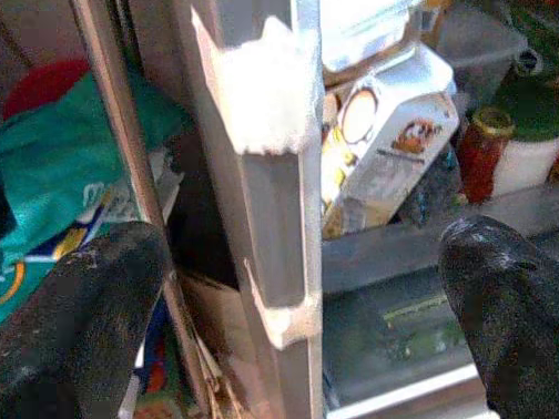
Between pixel 436,187 and the fridge wall at pixel 260,157, the distance is 11.7 inches.
The straight-line distance between pixel 316,367 and pixel 67,292 is 10.0 inches.
In this image, the depth of the fridge wall at pixel 260,157 is roughly 6.2 inches.
Of pixel 12,218 and pixel 286,120, the shallower in depth is pixel 286,120.
